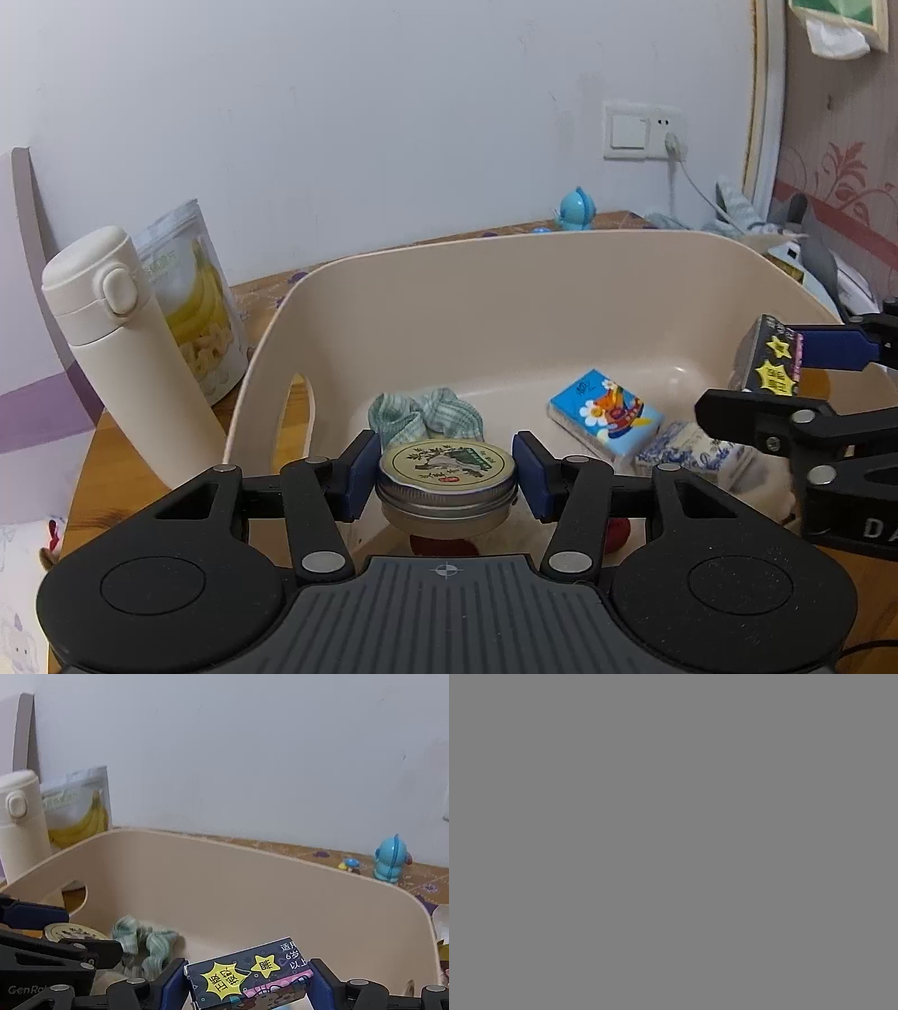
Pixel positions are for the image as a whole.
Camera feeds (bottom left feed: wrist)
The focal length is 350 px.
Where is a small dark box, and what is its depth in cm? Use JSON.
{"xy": [250, 988], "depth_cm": 12.2}
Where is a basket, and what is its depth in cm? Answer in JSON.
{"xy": [252, 877], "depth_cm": 29.2}
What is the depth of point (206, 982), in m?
0.124
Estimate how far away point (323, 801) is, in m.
0.542
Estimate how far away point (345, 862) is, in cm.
48.2
